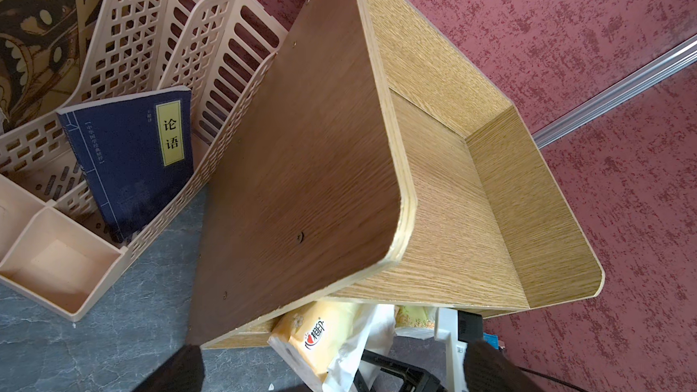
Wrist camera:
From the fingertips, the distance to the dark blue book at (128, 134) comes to 352 millimetres.
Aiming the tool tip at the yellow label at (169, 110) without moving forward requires 207 millimetres left and 25 millimetres up.
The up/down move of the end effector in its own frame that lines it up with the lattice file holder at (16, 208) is 58 millimetres down.
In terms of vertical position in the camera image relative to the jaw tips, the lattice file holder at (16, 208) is further up.
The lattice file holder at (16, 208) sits 416 millimetres from the gripper's fingertips.
